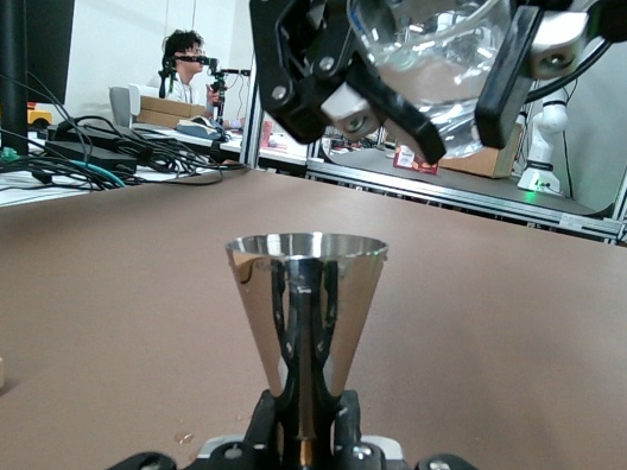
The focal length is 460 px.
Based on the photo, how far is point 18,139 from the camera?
808 millimetres

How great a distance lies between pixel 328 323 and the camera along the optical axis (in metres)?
0.116

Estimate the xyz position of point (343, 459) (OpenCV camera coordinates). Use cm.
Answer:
(0.8, 5.6, 11.3)

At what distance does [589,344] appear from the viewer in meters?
0.445

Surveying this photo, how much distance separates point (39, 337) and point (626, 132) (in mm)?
2046

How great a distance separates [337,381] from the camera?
12.7 centimetres

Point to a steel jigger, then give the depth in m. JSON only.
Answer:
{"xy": [306, 310], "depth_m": 0.113}

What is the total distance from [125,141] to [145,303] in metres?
0.726

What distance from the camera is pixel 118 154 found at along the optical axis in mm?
969

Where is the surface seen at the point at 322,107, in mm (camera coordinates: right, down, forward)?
(4, -55, 198)

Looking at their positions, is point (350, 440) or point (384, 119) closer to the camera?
point (350, 440)

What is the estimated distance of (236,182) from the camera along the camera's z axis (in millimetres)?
1048

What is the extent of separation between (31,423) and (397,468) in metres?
0.206

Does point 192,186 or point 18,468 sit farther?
point 192,186

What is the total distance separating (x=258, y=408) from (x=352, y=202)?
2.979ft

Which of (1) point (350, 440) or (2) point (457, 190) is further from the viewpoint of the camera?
(2) point (457, 190)

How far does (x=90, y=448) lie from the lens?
0.741ft

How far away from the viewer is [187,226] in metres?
0.632
